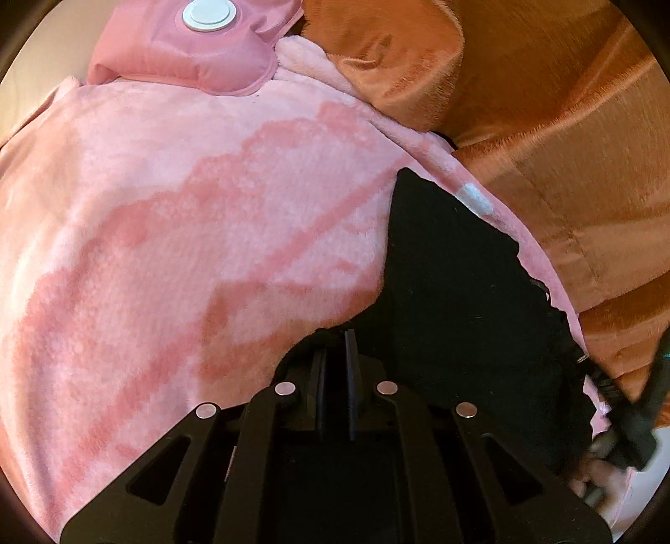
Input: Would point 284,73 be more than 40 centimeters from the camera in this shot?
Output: Nope
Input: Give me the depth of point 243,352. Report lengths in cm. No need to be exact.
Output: 11 centimeters
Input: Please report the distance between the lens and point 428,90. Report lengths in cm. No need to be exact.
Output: 19 centimeters
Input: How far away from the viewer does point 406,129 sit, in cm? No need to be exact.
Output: 22 centimeters
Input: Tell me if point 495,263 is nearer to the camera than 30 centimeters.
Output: Yep
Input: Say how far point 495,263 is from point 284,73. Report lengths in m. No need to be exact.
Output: 0.28 meters
